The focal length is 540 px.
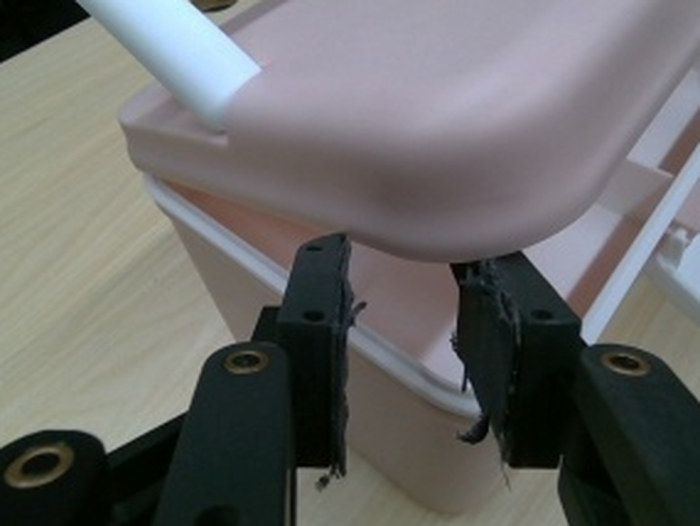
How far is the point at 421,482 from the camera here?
0.21 m

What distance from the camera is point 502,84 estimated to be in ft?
0.34

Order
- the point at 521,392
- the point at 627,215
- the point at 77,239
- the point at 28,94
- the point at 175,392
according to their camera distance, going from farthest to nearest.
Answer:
the point at 28,94 → the point at 77,239 → the point at 175,392 → the point at 627,215 → the point at 521,392

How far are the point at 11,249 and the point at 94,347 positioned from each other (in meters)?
0.11

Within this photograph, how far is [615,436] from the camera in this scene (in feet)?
0.19

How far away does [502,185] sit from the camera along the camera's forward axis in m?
0.09

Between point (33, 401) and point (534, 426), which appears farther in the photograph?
point (33, 401)

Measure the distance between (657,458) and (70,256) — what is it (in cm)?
35.2

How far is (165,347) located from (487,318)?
0.24 m

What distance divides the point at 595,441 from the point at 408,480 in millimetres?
165

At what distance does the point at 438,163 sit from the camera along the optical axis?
0.303ft

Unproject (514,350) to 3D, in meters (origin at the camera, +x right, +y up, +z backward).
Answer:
(0.023, -0.012, -0.075)

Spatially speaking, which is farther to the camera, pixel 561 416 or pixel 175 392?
pixel 175 392

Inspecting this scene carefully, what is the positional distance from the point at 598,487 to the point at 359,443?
0.550ft

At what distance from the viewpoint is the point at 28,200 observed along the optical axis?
0.37 meters

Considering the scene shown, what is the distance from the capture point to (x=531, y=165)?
0.09m

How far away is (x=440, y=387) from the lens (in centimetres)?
12.5

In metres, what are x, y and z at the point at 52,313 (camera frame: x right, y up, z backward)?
(-0.172, -0.029, -0.311)

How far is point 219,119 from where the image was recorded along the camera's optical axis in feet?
0.39

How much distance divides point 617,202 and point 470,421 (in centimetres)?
10.9

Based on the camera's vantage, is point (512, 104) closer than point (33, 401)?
Yes

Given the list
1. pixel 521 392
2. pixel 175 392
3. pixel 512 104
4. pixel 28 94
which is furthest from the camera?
pixel 28 94

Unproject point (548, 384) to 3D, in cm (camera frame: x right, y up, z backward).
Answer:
(2.8, -1.7, -7.5)
